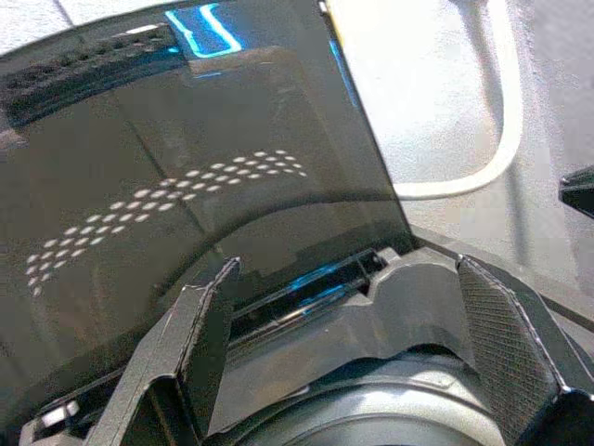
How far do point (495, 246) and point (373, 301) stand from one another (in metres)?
0.392

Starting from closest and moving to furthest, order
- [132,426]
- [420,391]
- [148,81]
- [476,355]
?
[132,426] → [476,355] → [148,81] → [420,391]

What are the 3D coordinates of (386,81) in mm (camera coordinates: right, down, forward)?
(132, -215, 576)

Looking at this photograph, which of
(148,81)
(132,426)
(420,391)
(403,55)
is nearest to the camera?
(132,426)

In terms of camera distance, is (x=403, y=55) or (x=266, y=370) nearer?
(x=266, y=370)

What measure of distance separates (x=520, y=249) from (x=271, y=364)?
52.1 centimetres

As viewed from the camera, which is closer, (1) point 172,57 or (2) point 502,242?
(1) point 172,57

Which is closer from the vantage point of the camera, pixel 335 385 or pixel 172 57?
pixel 172 57

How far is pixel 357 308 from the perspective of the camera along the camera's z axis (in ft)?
1.251

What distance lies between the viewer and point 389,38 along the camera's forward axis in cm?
56.7

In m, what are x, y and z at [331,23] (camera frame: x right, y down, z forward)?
(0.030, -0.188, 0.355)

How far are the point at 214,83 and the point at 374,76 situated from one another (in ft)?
0.997

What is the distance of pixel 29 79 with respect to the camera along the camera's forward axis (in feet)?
1.024

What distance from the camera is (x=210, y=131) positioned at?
0.361m

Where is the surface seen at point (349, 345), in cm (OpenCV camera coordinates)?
(5.1, 12.9, 39.3)

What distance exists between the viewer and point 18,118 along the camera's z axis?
1.057 feet

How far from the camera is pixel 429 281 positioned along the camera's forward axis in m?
0.354

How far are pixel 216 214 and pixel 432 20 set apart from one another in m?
0.461

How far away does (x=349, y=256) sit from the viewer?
400mm

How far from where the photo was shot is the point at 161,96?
0.345 m

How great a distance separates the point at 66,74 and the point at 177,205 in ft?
0.473

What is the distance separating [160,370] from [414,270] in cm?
32.4

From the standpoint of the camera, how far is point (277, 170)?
380mm
